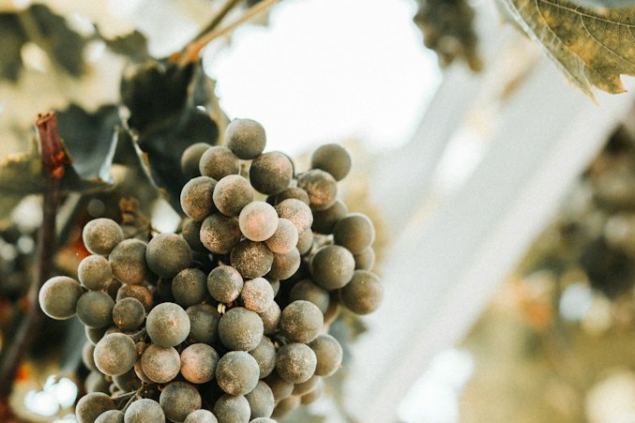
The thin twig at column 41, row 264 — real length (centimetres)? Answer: approximately 9.2 centimetres
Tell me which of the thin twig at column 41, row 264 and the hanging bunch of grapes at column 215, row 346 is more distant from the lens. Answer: the thin twig
